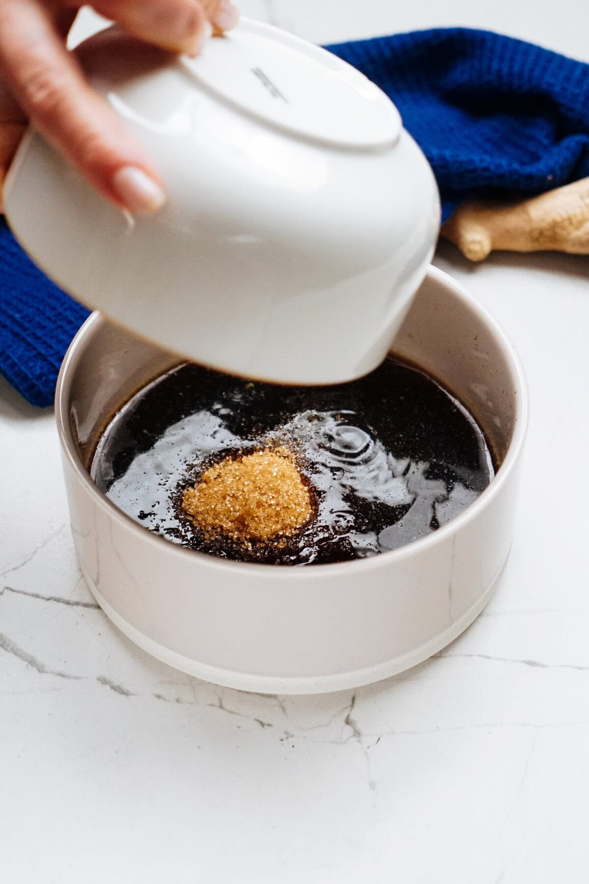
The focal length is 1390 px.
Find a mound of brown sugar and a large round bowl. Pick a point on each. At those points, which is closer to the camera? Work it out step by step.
Mound of brown sugar: pixel (250, 497), depth: about 48.1 cm
Large round bowl: pixel (307, 598), depth: about 41.0 cm
Comparison: 41.0 < 48.1
Closer: large round bowl
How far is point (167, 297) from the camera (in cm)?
36.3
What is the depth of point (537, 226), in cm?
60.5
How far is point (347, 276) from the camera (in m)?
0.36
